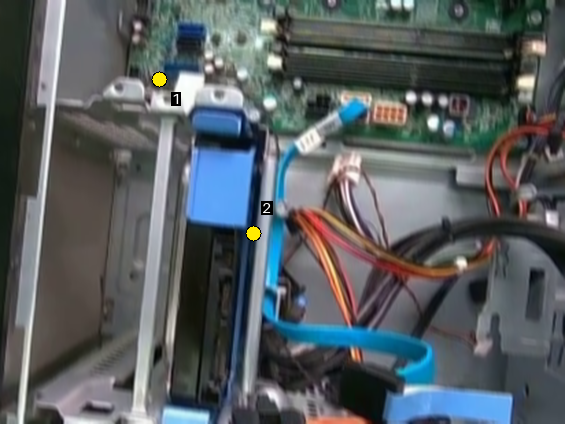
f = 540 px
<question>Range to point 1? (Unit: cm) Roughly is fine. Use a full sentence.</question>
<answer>The photo places point 1 at a depth of 33 cm.</answer>
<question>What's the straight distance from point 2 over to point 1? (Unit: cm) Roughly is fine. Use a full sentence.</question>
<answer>The segment joining point 2 and point 1 has a length of 17 cm.</answer>
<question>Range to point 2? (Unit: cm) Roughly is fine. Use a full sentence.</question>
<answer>The camera depth at point 2 is 20 cm.</answer>
